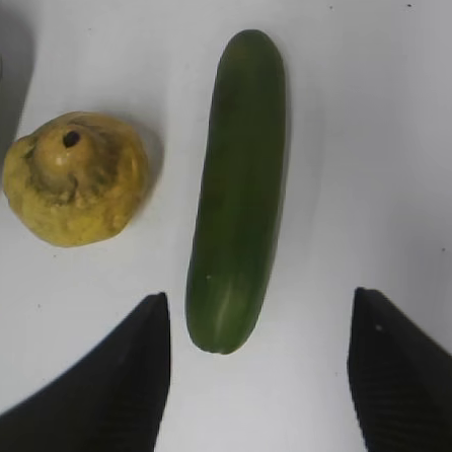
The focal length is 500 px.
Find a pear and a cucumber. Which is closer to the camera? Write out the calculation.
Pear: pixel (73, 178), depth ≈ 22.4 cm
Cucumber: pixel (238, 189), depth ≈ 25.1 cm
Comparison: 22.4 < 25.1
Closer: pear
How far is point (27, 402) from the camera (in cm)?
7.4
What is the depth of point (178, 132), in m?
0.298
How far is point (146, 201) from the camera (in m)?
0.294
